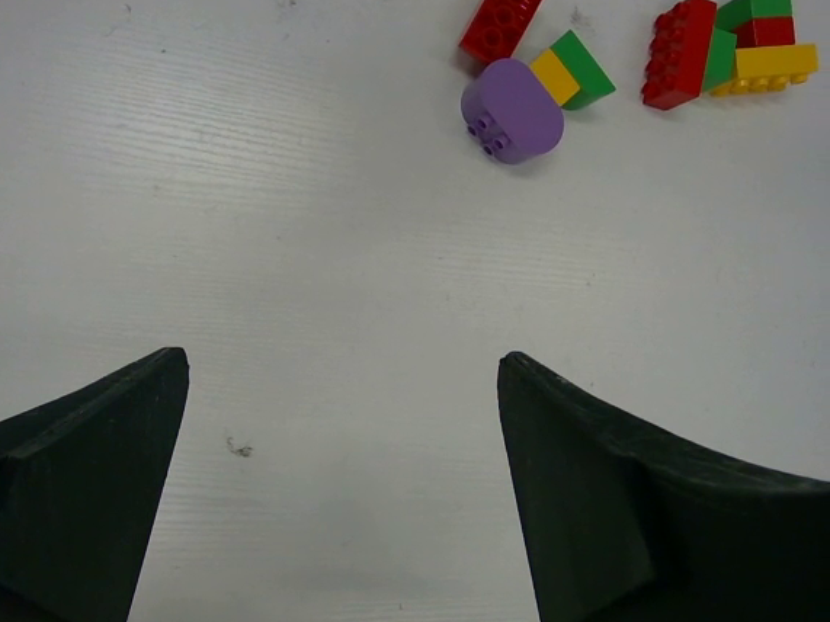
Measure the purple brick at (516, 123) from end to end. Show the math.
Physical size ≈ 5.8 cm
Edges: (480, 76), (540, 153)
Size in the image = √((540 − 480)² + (153 − 76)²) = 98 px
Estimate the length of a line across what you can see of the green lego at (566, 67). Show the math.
Physical size ≈ 4.3 cm
Edges: (551, 47), (593, 103)
Size in the image = √((593 − 551)² + (103 − 47)²) = 70 px
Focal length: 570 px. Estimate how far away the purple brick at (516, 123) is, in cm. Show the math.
Depth = focal length × physical size ÷ size in the image = 570 × 5.8 ÷ 98 = 33.7 cm
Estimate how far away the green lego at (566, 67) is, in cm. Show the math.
Depth = focal length × physical size ÷ size in the image = 570 × 4.3 ÷ 70 = 35.0 cm
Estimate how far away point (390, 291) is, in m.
0.35
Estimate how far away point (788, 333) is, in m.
0.41
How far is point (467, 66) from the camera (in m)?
0.36
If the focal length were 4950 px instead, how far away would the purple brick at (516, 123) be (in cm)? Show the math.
Depth = focal length × physical size ÷ size in the image = 4950 × 5.8 ÷ 98 = 293.0 cm
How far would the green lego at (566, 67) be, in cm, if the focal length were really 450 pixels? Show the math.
Depth = focal length × physical size ÷ size in the image = 450 × 4.3 ÷ 70 = 27.6 cm
